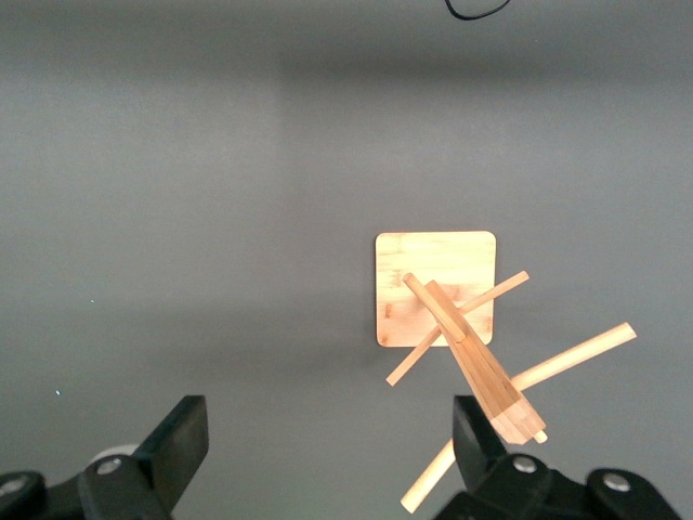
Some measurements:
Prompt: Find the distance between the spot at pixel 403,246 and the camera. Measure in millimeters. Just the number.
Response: 562

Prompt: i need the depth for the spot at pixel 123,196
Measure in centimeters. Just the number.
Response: 57.3

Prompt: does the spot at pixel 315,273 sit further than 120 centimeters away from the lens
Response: No

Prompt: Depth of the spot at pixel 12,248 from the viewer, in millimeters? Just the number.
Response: 590

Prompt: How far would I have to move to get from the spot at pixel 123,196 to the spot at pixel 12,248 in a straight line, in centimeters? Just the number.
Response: 18.4

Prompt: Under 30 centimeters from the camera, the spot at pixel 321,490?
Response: No

